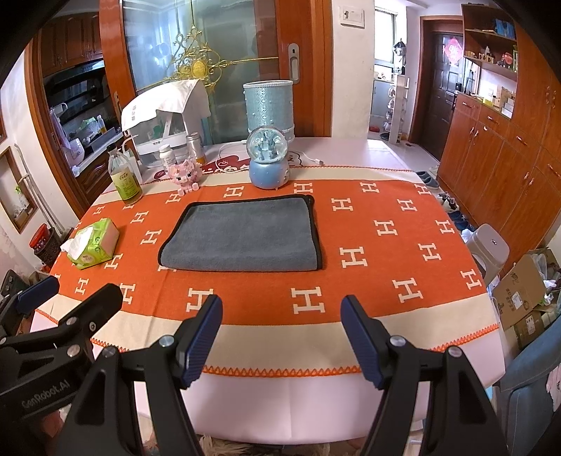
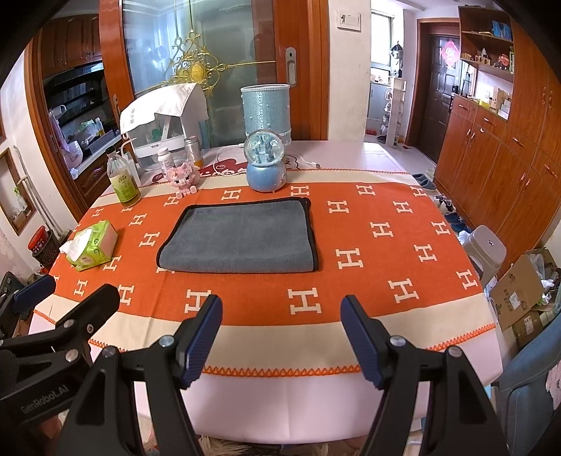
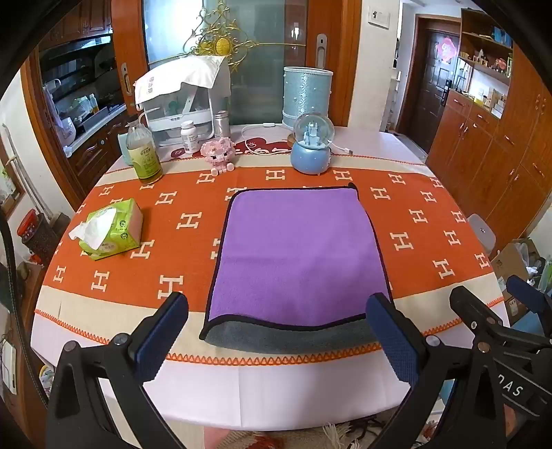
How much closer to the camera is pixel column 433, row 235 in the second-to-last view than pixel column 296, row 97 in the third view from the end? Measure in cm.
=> 27.1 cm
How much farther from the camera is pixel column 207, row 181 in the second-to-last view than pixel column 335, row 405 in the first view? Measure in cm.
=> 38.3 cm
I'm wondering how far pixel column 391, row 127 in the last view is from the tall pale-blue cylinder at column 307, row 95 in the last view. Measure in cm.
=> 312.8 cm
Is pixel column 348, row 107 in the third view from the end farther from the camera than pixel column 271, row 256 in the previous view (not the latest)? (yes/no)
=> yes
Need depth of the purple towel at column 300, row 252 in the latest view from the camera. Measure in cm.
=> 36.0 cm
